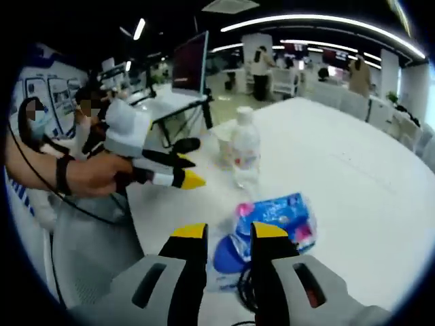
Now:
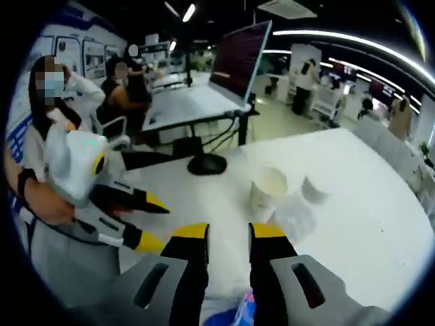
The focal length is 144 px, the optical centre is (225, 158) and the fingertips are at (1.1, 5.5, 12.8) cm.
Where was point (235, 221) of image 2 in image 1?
[216, 176]
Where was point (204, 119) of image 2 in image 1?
[174, 112]
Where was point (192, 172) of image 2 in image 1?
[175, 153]
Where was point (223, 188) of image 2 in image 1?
[202, 158]
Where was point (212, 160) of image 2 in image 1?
[188, 141]
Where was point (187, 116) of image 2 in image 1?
[163, 113]
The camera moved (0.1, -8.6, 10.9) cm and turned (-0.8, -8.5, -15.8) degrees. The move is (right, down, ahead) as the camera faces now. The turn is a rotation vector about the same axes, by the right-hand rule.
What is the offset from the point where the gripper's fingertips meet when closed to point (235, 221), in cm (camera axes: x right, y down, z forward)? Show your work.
In image 1: (216, 176)
Lens distortion: too large to triangulate
Estimated depth ~ 25.7 cm
Right of the camera ~ 2.0 cm
Down from the camera ~ 12.1 cm
From the fingertips = (right, down, depth) - fingertips = (2.0, 12.1, 25.7) - (1.1, 5.5, 12.8) = (0.9, 6.6, 12.9) cm
Between the fingers? no
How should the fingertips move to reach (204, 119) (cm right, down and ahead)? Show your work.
In image 1: (174, 112)
Lens distortion: too large to triangulate
Estimated depth ~ 31.3 cm
Right of the camera ~ -4.5 cm
Down from the camera ~ -8.9 cm
From the fingertips = (right, down, depth) - fingertips = (-4.5, -8.9, 31.3) - (1.1, 5.5, 12.8) = (-5.6, -14.4, 18.5) cm
Between the fingers? no
